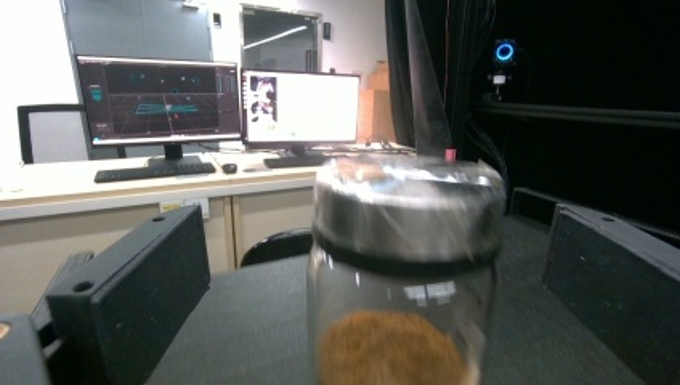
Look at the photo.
Q1. From where this photo was taken, how far away is the spot at pixel 327,105? Roughly is fine.
A1. 1.8 m

Q2. What is the range offset of the spot at pixel 398,140 behind the spot at pixel 154,166? Roughly is fine.
A2. 0.5 m

Q3. Is it the spot at pixel 190,352 or the spot at pixel 618,72 that's closer to the camera?
A3. the spot at pixel 190,352

